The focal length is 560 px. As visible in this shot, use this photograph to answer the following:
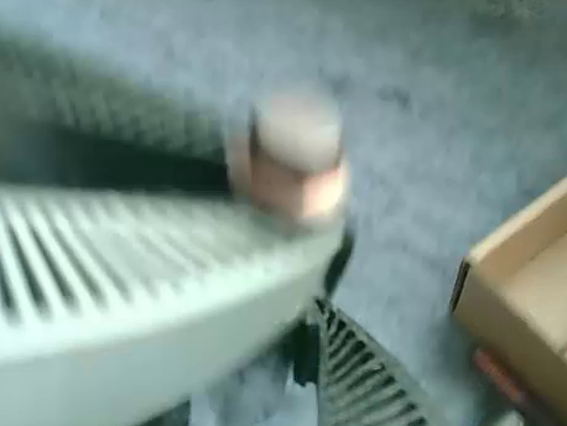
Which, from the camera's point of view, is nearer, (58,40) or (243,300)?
(243,300)

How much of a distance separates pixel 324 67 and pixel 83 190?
315 mm

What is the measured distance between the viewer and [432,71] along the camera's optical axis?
38.0cm

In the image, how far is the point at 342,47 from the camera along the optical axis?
0.402 meters

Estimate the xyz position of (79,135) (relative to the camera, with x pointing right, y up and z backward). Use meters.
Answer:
(-0.034, 0.013, -0.094)

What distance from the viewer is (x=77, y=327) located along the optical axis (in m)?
0.064

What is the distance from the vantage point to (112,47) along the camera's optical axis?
1.360ft

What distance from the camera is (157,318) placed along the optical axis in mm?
69

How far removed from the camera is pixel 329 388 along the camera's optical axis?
0.096 m

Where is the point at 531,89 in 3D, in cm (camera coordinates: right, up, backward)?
(16.2, 8.0, -36.3)

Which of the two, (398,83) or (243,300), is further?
(398,83)

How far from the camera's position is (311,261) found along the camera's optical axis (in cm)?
8.6

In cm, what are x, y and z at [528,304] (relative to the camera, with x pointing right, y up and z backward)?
(11.3, -4.2, -26.0)

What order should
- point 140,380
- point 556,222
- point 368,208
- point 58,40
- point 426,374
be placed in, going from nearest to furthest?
point 140,380 < point 426,374 < point 556,222 < point 368,208 < point 58,40

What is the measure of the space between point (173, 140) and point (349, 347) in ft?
0.166

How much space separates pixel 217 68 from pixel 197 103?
0.131 ft

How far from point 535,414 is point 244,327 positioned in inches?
7.43

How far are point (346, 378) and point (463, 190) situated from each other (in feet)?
0.759

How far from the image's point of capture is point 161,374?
71 mm

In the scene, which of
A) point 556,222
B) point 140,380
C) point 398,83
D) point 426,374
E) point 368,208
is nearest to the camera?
point 140,380

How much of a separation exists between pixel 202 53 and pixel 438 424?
14.23 inches

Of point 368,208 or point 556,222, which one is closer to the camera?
point 556,222

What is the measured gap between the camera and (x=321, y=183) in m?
0.087
